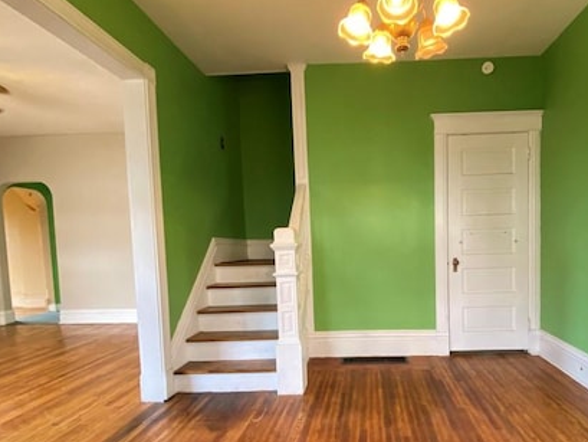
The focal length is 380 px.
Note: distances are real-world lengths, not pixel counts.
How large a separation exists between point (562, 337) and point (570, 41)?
98.8 inches

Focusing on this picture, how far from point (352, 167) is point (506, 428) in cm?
263

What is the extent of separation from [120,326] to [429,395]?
5031 mm

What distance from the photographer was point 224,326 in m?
3.61

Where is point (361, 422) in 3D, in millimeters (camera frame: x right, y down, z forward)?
(456, 1335, 2345)

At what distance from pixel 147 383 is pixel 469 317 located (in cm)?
296

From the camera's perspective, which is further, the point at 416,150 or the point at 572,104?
the point at 416,150

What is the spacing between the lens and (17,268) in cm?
954

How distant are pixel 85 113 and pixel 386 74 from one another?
154 inches

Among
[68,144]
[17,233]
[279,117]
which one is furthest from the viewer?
[17,233]

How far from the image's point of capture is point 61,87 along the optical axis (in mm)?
4655

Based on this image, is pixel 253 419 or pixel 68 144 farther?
pixel 68 144

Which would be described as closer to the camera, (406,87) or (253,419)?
(253,419)

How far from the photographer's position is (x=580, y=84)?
9.34 ft

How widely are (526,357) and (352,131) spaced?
279 cm

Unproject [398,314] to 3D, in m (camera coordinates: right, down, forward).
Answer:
(1.09, 0.96, 3.69)

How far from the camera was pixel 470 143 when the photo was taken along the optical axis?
3.65 metres

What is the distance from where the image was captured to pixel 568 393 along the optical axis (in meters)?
2.45

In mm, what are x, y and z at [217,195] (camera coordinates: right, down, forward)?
(-764, -245, 4382)

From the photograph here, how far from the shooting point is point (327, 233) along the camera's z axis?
3853 millimetres

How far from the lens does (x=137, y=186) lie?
10.3 ft

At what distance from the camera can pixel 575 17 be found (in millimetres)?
2914

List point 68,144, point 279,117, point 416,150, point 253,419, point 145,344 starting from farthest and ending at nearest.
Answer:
point 68,144 → point 279,117 → point 416,150 → point 145,344 → point 253,419
